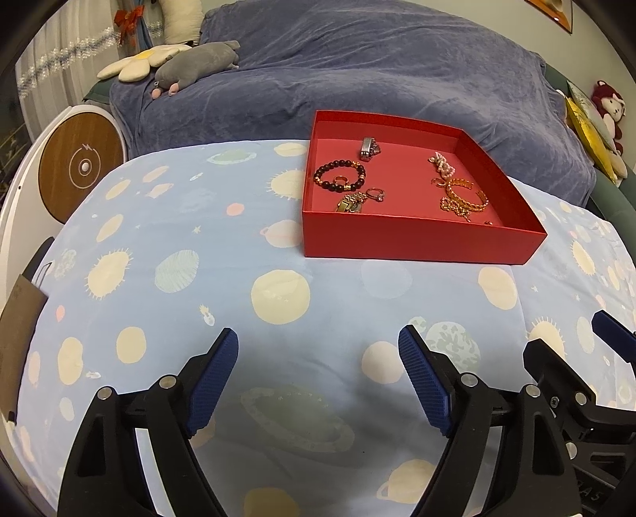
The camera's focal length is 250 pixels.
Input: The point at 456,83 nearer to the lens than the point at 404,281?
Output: No
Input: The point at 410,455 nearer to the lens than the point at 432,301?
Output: Yes
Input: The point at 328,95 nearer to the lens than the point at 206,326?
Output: No
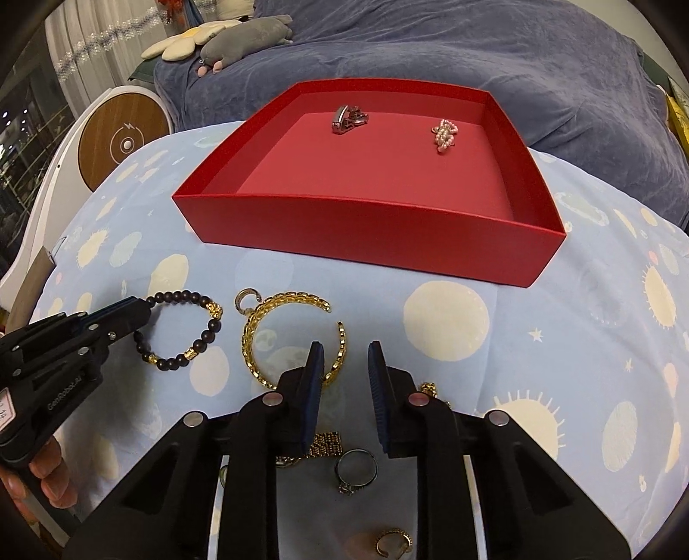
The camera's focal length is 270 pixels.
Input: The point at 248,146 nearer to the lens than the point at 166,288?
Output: No
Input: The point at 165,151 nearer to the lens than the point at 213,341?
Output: No
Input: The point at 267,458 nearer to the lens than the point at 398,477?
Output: Yes
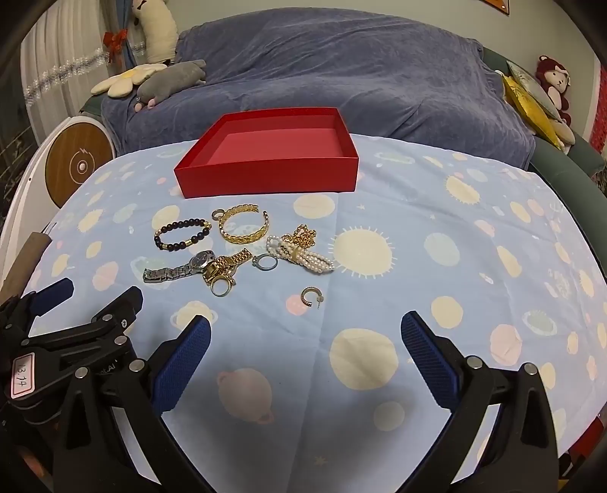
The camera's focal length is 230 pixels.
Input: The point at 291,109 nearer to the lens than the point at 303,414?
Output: No
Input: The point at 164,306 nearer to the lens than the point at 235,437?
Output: No
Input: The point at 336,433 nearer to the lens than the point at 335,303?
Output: Yes
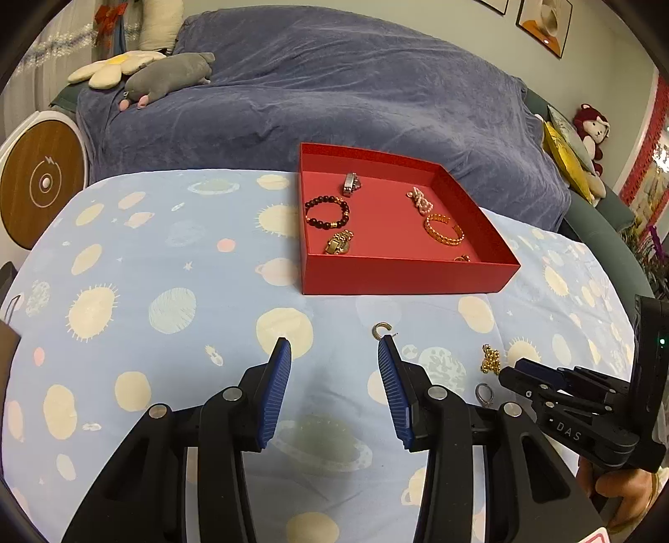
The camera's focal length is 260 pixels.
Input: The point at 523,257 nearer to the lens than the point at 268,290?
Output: No
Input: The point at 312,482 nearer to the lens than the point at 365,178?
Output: Yes
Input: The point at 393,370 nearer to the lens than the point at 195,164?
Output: Yes
